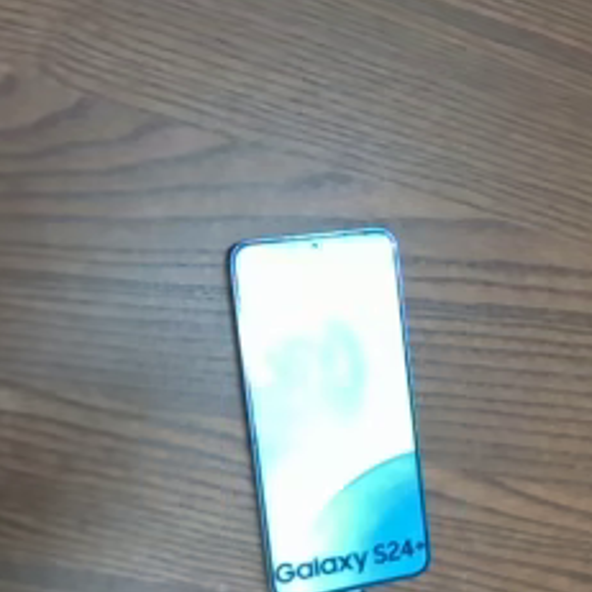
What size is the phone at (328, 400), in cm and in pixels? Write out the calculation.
True size ≈ 15.5 cm
Endpoints: (311, 236), (349, 587)
Apparent size = √((349 - 311)² + (587 - 236)²) = 353 px
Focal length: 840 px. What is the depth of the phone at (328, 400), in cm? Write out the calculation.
Distance from the camera = focal length · true size / apparent size = 840 · 15.5 / 353 = 36.9 cm
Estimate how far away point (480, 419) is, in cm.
39.4
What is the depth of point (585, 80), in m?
0.405
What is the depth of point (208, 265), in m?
0.357
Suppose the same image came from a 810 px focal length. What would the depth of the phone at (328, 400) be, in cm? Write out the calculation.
Distance from the camera = focal length · true size / apparent size = 810 · 15.5 / 353 = 35.6 cm
